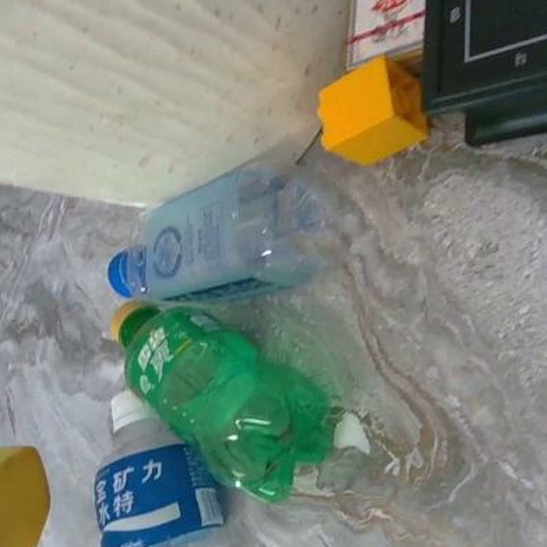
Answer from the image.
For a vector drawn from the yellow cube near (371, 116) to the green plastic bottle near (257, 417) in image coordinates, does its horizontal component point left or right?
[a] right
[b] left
[b] left
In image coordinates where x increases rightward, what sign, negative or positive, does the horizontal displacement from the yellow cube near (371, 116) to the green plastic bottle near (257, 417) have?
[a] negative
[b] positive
[a] negative
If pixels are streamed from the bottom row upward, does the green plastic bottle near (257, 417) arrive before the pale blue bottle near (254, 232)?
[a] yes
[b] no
[a] yes
